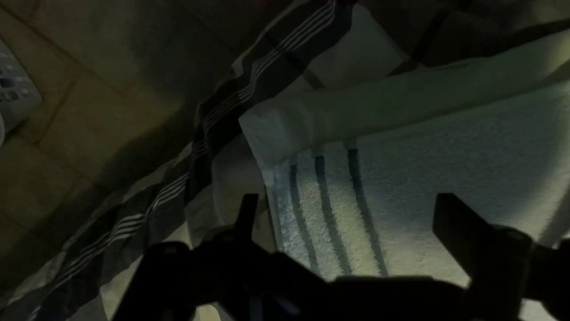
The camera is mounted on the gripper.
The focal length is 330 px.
the striped towel seen at column 400, row 191 depth value ... 21 centimeters.
closer: the spot at column 11, row 165 or the spot at column 186, row 226 ... The spot at column 186, row 226.
depth at the spot at column 36, row 234 ... 114 centimeters.
the spot at column 347, row 135 depth ... 23 centimeters.
estimated 3D distance, the striped towel seen at column 400, row 191 to the spot at column 510, row 184 ... 6 centimeters.
more distant of the spot at column 510, row 184 / the spot at column 386, row 62 ... The spot at column 386, row 62.
measured depth of the spot at column 221, row 193 ... 32 centimeters.
true distance the spot at column 11, row 165 to the spot at column 386, row 62 ... 124 centimeters.
